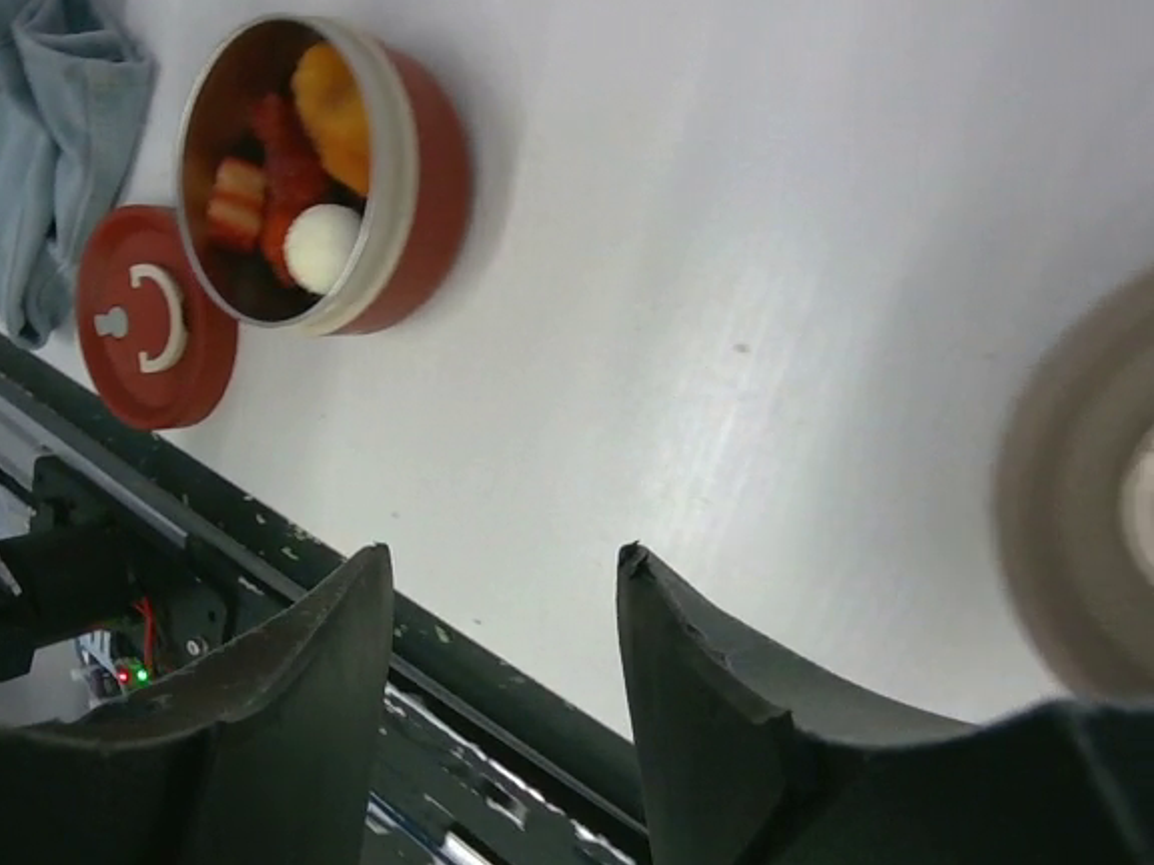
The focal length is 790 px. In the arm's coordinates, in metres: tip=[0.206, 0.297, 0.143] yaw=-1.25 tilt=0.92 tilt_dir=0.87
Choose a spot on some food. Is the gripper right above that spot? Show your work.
Food: at (323, 85)
Where the gripper would land: (730, 472)
Error right in the image ≈ -0.136 m
Error up in the image ≈ 0.133 m
Image right, in the arm's axes = (cos(yaw), sin(yaw)) = (cos(-1.25), sin(-1.25)) = (0.315, -0.949)
Image up, in the arm's axes = (-sin(yaw), cos(yaw)) = (0.949, 0.315)
Move = error right · image right + error up · image up = -0.136 · (0.315, -0.949) + 0.133 · (0.949, 0.315) = (0.083, 0.171) m
Goal = tip + move = (0.206, 0.297) + (0.083, 0.171) = (0.289, 0.468) m
Distance to move = √(0.083² + 0.171²) = 0.190 m
Lined up (within 0.02 m)? 0.190 ≥ 0.02, so no
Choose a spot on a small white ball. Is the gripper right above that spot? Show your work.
Small white ball: at (319, 245)
Where the gripper would land: (730, 472)
Error right in the image ≈ -0.128 m
Error up in the image ≈ 0.075 m
Image right, in the arm's axes = (cos(yaw), sin(yaw)) = (cos(-1.25), sin(-1.25)) = (0.315, -0.949)
Image up, in the arm's axes = (-sin(yaw), cos(yaw)) = (0.949, 0.315)
Move = error right · image right + error up · image up = -0.128 · (0.315, -0.949) + 0.075 · (0.949, 0.315) = (0.031, 0.145) m
Goal = tip + move = (0.206, 0.297) + (0.031, 0.145) = (0.237, 0.442) m
Distance to move = √(0.031² + 0.145²) = 0.148 m
Lined up (within 0.02 m)? 0.148 ≥ 0.02, so no
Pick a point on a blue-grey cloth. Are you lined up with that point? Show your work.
Blue-grey cloth: at (47, 79)
Where the gripper would land: (730, 472)
Error right in the image ≈ -0.328 m
Error up in the image ≈ 0.170 m
Image right, in the arm's axes = (cos(yaw), sin(yaw)) = (cos(-1.25), sin(-1.25)) = (0.315, -0.949)
Image up, in the arm's axes = (-sin(yaw), cos(yaw)) = (0.949, 0.315)
Move = error right · image right + error up · image up = -0.328 · (0.315, -0.949) + 0.170 · (0.949, 0.315) = (0.058, 0.365) m
Goal = tip + move = (0.206, 0.297) + (0.058, 0.365) = (0.264, 0.662) m
Distance to move = √(0.058² + 0.365²) = 0.370 m
Lined up (within 0.02 m)? 0.370 ≥ 0.02, so no
